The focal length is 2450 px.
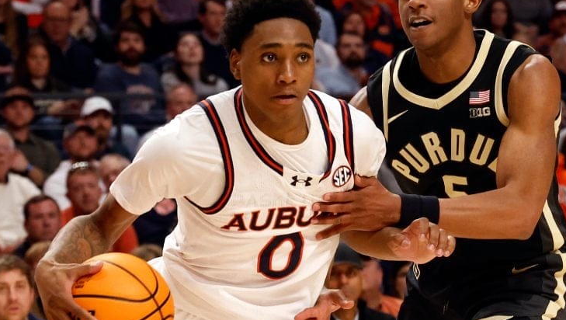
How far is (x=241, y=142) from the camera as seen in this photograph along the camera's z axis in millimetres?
8938

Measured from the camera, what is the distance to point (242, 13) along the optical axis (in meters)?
9.01

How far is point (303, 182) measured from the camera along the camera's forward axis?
8.98 metres

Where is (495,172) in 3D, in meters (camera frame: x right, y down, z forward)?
(0.87, 0.05, 10.03)

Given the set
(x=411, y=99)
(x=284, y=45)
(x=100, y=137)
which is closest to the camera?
(x=284, y=45)

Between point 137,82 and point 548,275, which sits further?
point 137,82

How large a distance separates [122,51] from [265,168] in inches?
596

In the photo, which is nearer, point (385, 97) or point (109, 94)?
point (385, 97)

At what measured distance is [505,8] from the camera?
87.1ft

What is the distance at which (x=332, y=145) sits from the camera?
915 cm

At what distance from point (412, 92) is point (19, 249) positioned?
29.4 ft

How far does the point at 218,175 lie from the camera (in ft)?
28.8

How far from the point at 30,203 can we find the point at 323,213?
1000 cm

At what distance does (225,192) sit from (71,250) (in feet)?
1.94

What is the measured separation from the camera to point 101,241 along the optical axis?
8.97 metres

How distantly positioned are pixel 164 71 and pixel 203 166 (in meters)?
15.6

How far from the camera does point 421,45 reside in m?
10.2

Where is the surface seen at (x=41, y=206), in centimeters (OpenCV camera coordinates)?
(-184, 35, 1871)

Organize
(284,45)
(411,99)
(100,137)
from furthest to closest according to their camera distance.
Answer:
1. (100,137)
2. (411,99)
3. (284,45)

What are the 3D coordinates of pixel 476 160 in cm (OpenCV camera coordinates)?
(80, 0, 1014)

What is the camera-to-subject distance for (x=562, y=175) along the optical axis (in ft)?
70.3

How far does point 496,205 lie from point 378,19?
59.5 ft

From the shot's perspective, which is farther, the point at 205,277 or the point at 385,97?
the point at 385,97
